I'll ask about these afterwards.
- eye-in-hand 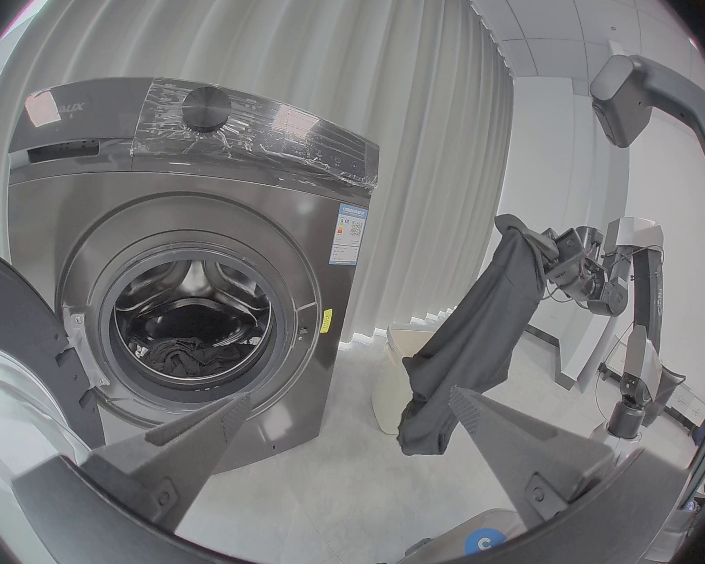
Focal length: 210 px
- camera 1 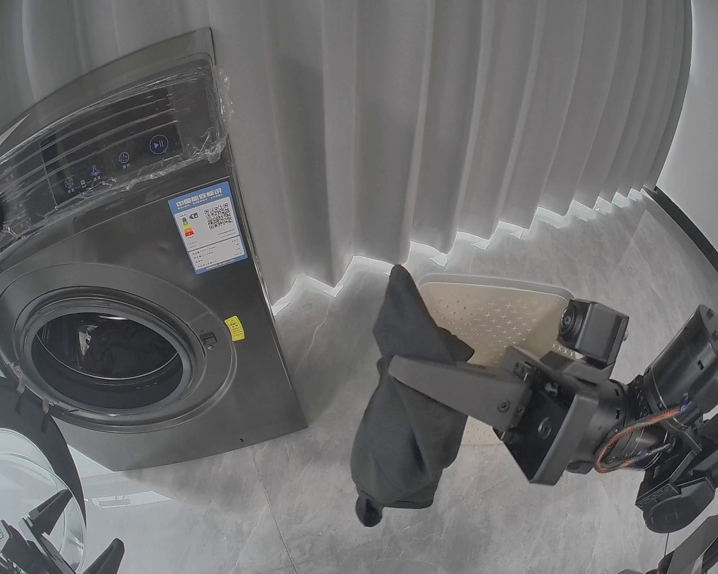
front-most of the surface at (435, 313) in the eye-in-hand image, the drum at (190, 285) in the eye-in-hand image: The drum at (190, 285) in the eye-in-hand image.
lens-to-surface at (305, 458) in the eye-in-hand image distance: 52.1 centimetres.
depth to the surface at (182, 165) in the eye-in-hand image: 18.8 centimetres.
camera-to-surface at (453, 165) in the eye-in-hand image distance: 120.7 centimetres.
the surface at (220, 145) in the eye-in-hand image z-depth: 20.2 centimetres.
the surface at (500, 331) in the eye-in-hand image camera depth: 26.5 centimetres.
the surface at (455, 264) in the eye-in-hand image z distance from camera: 170.1 centimetres.
